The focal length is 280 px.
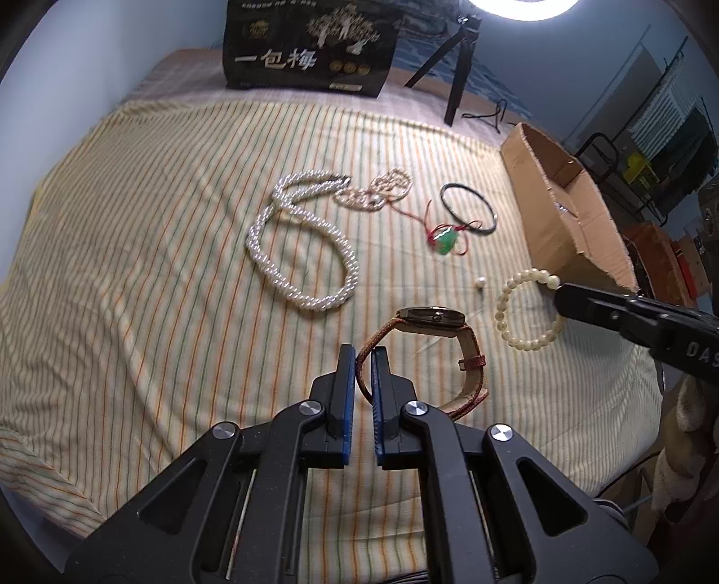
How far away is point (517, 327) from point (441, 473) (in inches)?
8.25

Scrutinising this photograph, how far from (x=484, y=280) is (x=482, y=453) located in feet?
0.612

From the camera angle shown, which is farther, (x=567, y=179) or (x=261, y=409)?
(x=567, y=179)

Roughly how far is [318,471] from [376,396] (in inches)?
3.90

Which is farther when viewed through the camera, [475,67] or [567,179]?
[475,67]

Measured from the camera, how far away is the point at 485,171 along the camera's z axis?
12.65 inches

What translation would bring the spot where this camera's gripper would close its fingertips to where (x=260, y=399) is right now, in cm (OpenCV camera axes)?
(-6.1, 3.7, 2.1)

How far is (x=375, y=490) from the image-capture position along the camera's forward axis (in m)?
0.140

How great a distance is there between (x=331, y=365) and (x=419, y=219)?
0.499 feet

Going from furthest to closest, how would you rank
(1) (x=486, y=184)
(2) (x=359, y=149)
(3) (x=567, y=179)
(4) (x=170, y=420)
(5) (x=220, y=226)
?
1. (3) (x=567, y=179)
2. (1) (x=486, y=184)
3. (2) (x=359, y=149)
4. (5) (x=220, y=226)
5. (4) (x=170, y=420)

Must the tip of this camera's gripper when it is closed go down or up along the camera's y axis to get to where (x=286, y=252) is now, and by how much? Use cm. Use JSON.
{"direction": "up", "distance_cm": 5.8}

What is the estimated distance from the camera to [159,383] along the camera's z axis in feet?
0.443

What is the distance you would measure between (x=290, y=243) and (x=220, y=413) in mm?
130

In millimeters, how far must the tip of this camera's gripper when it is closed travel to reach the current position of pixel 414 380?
70

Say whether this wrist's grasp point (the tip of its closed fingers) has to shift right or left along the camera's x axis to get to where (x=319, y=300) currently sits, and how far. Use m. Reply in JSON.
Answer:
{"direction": "left", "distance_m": 0.027}

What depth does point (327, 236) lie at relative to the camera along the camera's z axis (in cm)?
21.3

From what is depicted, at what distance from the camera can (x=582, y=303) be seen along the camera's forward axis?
11.4 centimetres

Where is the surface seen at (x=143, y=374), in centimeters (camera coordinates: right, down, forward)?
(-14.2, 6.0, 13.3)

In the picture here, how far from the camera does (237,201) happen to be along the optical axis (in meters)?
0.206

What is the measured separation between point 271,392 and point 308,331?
0.047 meters

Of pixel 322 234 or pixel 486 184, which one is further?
pixel 486 184

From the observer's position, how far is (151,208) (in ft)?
0.600

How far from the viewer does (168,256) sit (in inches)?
6.74

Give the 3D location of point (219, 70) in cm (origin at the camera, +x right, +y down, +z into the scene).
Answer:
(-23.8, -36.1, 32.0)

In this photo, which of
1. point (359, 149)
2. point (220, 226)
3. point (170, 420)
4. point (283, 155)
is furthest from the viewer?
point (359, 149)

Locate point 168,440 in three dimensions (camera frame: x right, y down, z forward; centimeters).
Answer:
(-11.9, 9.8, 12.0)

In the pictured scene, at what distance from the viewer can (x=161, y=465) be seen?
111 millimetres
